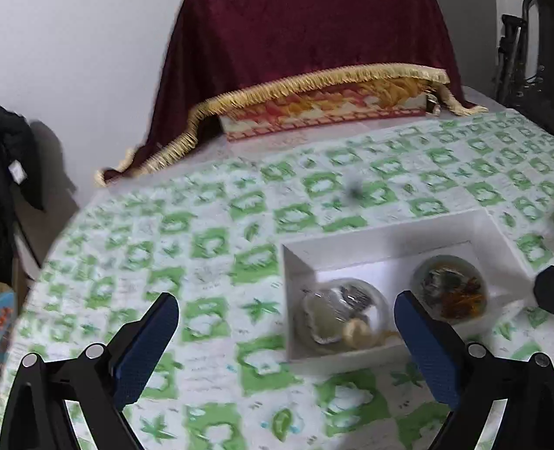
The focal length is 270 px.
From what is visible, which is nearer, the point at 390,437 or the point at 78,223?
the point at 390,437

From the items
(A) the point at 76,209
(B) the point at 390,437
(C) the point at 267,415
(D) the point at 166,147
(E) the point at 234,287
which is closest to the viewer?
(B) the point at 390,437

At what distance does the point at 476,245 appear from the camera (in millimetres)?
199

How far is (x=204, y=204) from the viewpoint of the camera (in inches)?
13.18

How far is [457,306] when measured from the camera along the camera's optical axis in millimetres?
160

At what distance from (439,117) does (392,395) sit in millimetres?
499

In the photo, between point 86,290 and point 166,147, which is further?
point 166,147

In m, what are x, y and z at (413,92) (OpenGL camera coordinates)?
(0.257, 0.250, -0.414)

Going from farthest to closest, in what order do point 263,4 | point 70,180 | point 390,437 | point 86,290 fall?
1. point 70,180
2. point 263,4
3. point 86,290
4. point 390,437

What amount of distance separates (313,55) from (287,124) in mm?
137

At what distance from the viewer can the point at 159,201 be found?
0.367 metres

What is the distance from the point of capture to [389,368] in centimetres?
15.7

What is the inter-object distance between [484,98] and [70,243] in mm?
973

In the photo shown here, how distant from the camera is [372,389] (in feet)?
0.487

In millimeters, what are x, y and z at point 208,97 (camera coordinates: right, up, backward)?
(-124, 227, -429)

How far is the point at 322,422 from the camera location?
0.456 ft

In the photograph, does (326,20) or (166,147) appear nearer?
(326,20)

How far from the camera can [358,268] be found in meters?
0.221

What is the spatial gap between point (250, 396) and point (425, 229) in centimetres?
18.6

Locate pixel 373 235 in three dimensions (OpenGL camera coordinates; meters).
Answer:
(0.074, -0.008, -0.199)

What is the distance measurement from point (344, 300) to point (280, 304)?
52 millimetres

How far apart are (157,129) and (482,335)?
0.530 metres

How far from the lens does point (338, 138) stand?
1.369 feet
